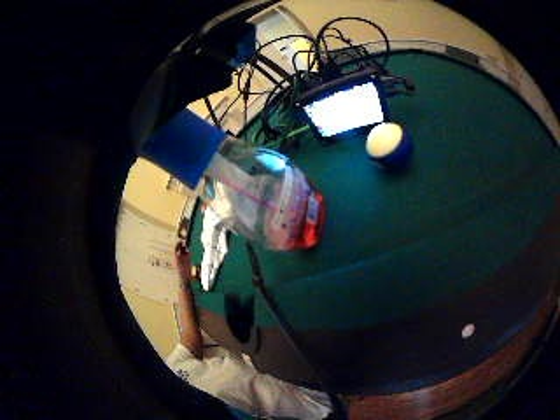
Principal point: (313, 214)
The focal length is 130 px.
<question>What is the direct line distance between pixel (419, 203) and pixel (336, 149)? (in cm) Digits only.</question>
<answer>16.5</answer>
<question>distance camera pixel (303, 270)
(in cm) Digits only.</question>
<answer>17.5</answer>
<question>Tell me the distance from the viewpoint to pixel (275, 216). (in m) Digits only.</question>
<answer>0.116</answer>
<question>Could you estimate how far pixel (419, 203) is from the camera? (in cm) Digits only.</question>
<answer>12.2</answer>
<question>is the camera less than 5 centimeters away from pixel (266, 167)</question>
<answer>No</answer>
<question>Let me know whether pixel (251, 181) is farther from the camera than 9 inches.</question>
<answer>No</answer>
